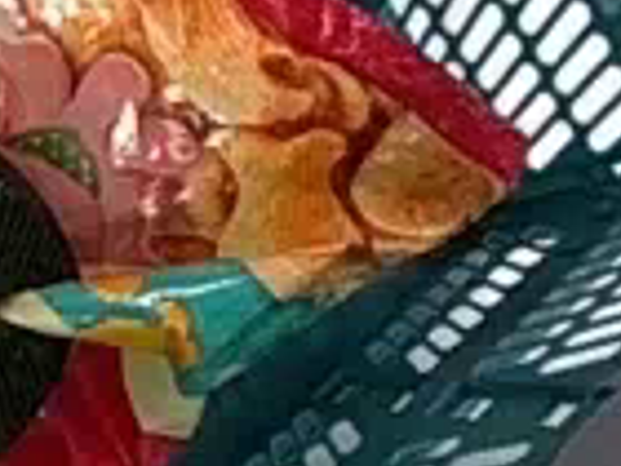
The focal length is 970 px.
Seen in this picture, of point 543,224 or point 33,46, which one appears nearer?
point 33,46

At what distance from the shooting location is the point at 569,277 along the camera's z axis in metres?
0.289

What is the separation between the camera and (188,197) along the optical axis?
9.09 inches

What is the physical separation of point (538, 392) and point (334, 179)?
76mm

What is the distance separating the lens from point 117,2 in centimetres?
22.9

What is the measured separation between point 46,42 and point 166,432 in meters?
0.097

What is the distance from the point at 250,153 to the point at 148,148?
0.025 meters

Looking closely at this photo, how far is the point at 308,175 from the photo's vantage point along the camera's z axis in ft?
0.799

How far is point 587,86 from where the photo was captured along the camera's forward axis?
0.962ft

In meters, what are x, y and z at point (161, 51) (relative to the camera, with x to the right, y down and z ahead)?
(-0.034, -0.042, 0.232)

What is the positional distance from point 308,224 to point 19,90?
0.242 feet

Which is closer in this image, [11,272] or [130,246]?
[11,272]

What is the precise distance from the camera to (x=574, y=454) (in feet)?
0.677

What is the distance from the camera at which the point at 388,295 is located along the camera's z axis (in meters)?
0.341

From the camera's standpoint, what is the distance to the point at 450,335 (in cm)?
30.7

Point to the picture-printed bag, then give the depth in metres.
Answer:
(201,90), 0.233 metres

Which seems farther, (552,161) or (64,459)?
(552,161)

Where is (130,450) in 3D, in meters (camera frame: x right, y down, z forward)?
(-0.044, 0.054, 0.238)
